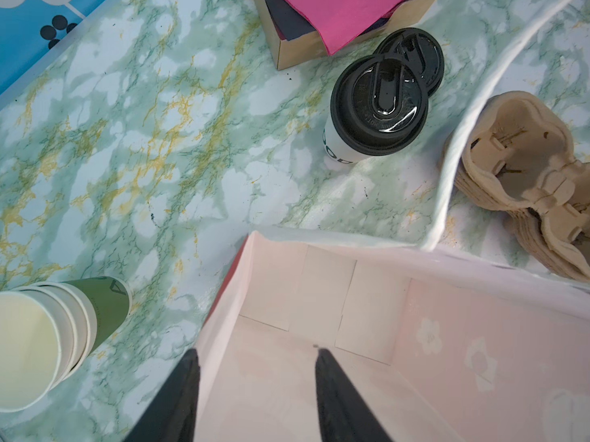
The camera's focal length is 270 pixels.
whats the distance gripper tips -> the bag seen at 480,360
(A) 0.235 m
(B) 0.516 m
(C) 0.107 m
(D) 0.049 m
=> A
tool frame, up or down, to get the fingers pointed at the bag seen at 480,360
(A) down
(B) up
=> A
